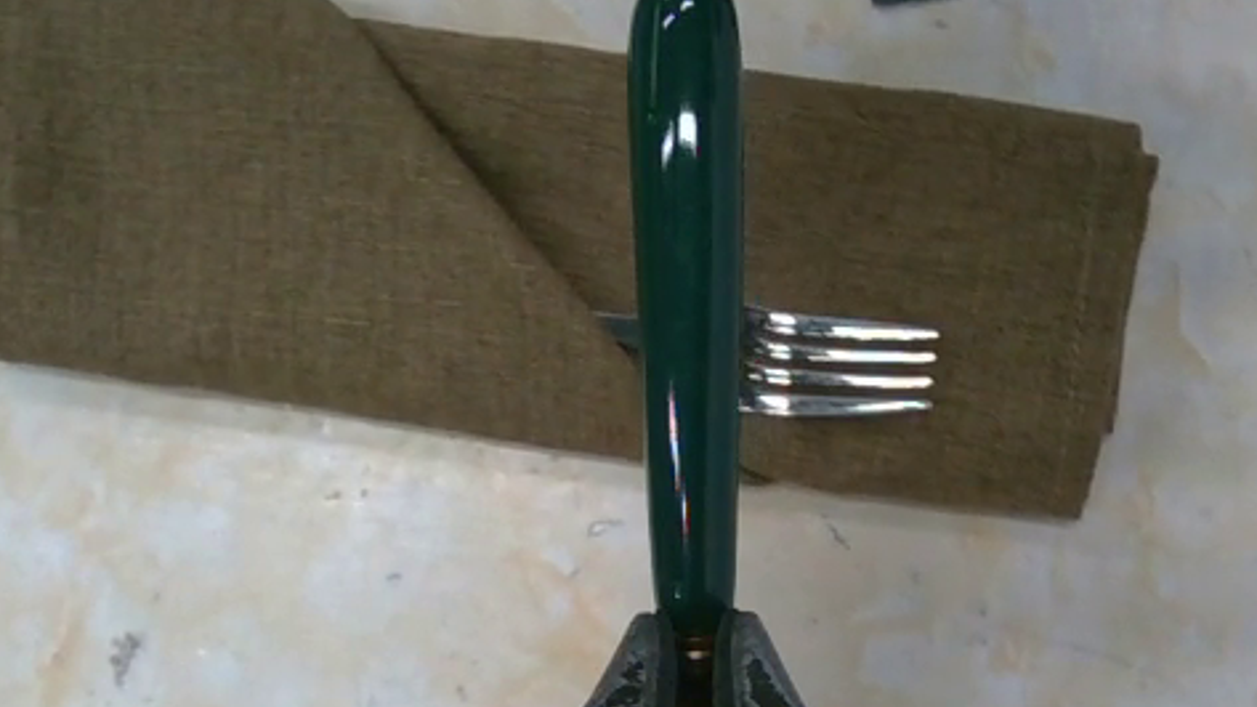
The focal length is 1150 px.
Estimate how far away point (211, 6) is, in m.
0.229
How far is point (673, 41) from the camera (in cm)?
13.6
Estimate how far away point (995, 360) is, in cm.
23.7
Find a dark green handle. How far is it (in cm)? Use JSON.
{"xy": [681, 19], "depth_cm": 13.6}
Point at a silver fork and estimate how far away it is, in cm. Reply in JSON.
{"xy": [801, 346], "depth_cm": 24.3}
